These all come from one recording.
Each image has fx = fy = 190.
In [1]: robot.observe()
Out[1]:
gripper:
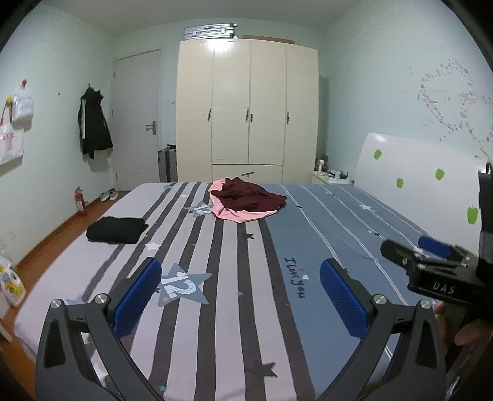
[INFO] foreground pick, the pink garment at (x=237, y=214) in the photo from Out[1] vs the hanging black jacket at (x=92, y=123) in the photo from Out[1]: the pink garment
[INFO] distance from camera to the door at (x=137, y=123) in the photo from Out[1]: 88.9 inches
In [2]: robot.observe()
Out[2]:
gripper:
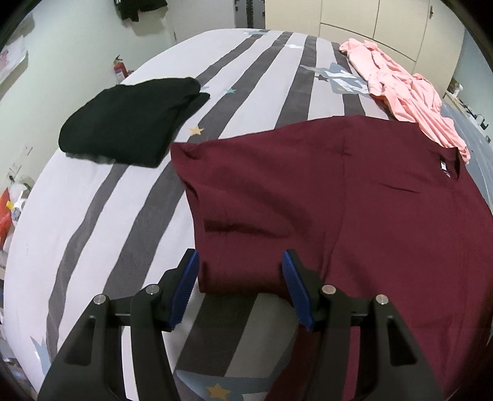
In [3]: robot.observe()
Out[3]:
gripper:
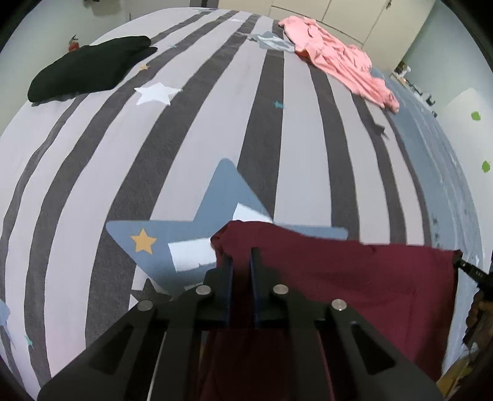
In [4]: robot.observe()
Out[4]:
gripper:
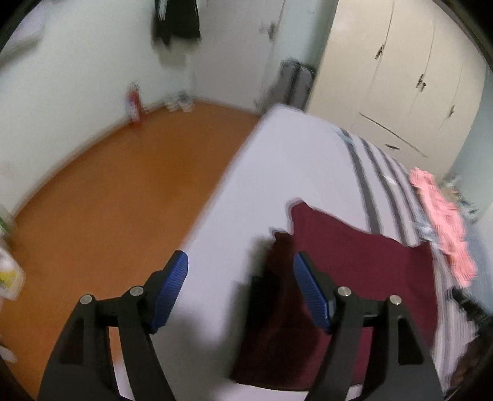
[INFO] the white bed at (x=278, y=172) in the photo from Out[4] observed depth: 13.8 inches
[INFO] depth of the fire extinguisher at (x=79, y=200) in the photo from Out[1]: 65.7 inches
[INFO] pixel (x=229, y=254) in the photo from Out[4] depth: 8.6 inches
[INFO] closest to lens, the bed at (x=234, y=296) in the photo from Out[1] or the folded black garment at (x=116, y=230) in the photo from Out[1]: the bed
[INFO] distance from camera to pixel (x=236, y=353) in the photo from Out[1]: 12.6 inches
